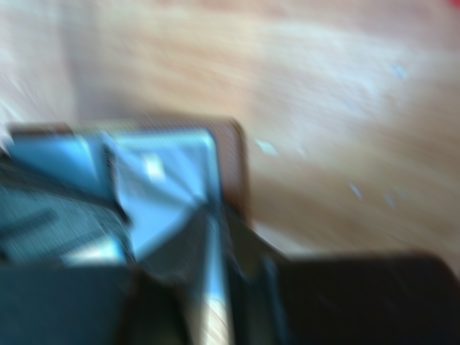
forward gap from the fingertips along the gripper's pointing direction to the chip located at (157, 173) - 1.6 cm
